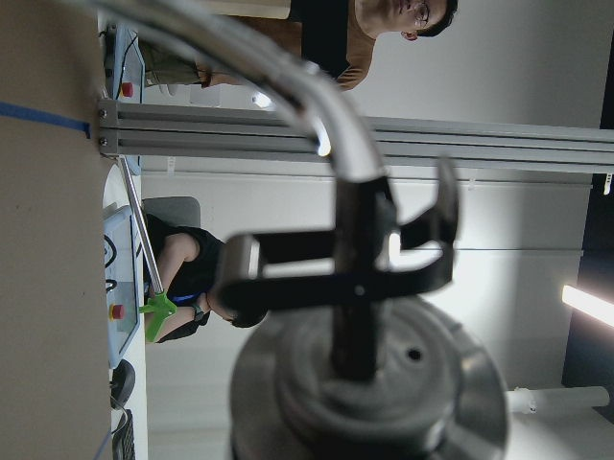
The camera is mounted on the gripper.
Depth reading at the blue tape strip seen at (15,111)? Maybe 342 millimetres.
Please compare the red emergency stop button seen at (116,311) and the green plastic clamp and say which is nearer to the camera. The red emergency stop button is nearer.
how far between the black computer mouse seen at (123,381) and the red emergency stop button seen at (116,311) That's roughly 227 millimetres.
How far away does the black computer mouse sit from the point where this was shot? Around 973 millimetres.
